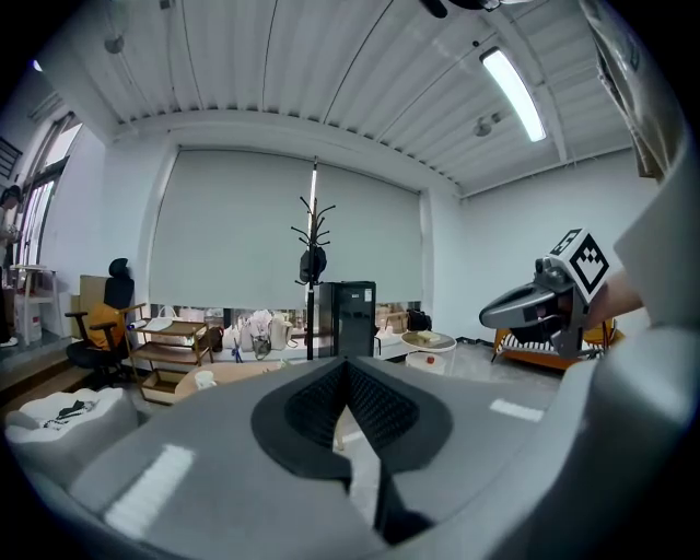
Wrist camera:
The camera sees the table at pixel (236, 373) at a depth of 0.86 meters.
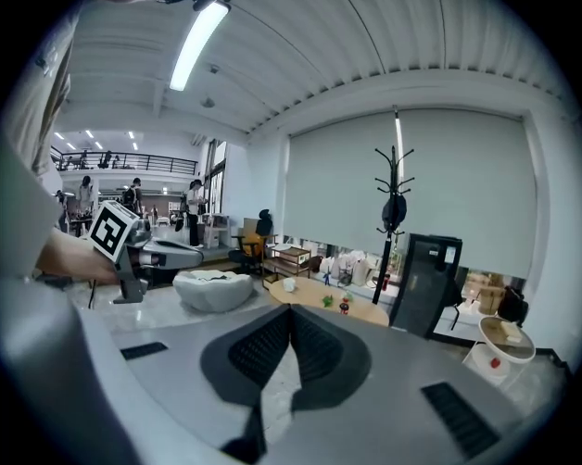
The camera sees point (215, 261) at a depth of 2.71 meters.
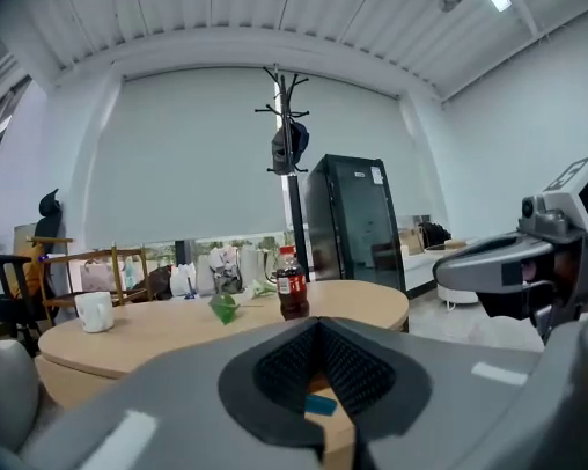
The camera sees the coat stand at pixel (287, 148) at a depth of 0.88 meters.
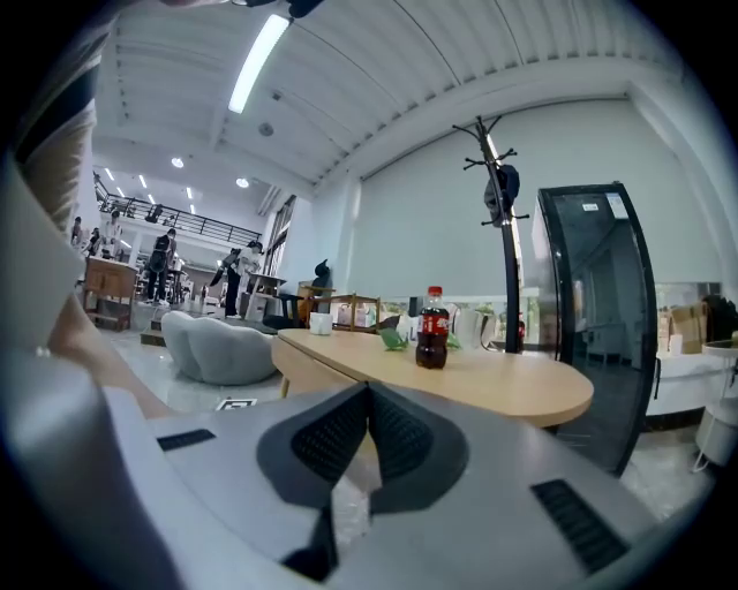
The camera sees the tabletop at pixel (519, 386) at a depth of 0.20 meters.
